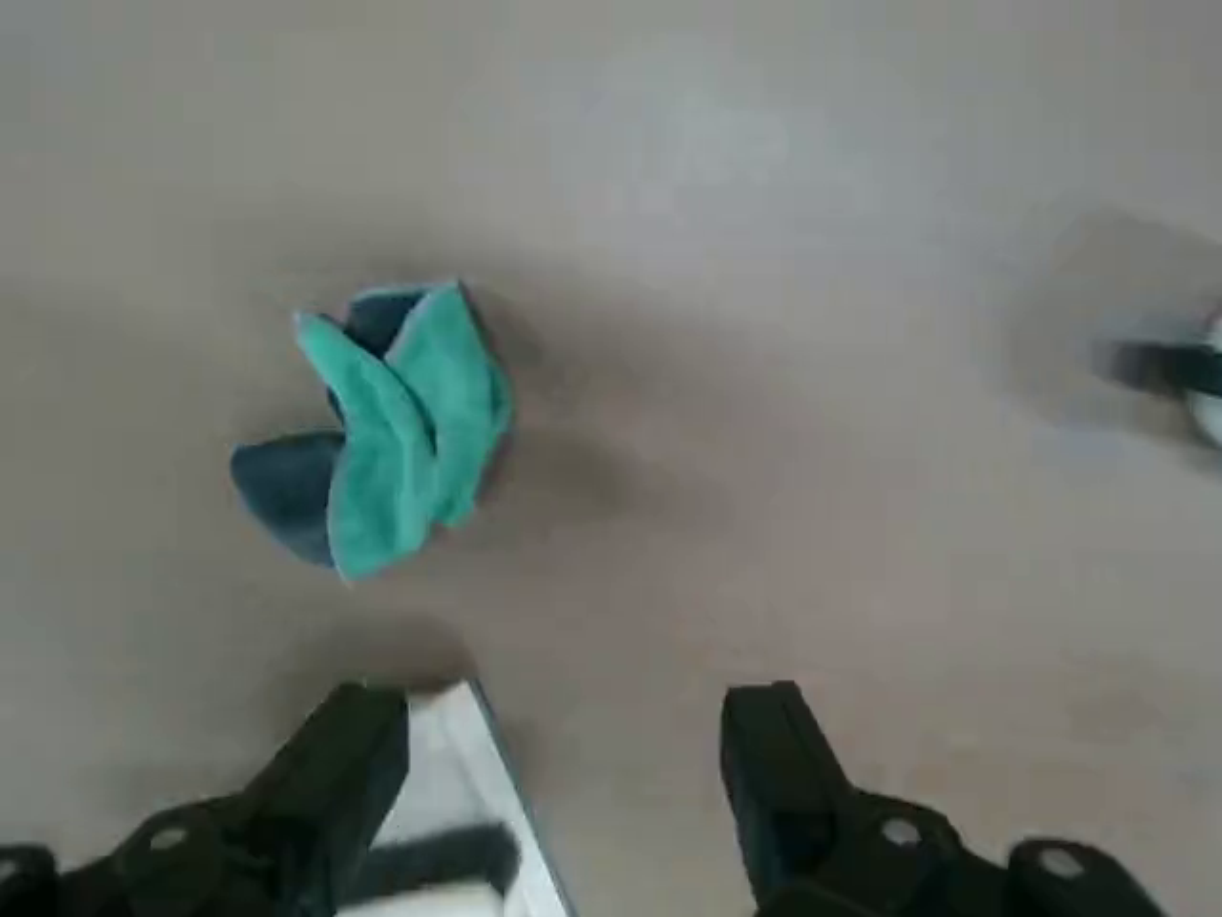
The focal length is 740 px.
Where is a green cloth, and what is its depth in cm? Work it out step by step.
Pixel: (426, 409)
Edges: (346, 442), (511, 409)
Size in the image = sqrt((511 - 346)^2 + (442 - 409)^2) = 168 px
Actual size: about 7.5 cm
Distance from the camera = focal length * actual size / size in the image = 740 * 7.5 / 168 = 33.0 cm
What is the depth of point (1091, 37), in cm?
30.3
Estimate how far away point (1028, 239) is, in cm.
32.8
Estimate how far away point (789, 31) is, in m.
0.304
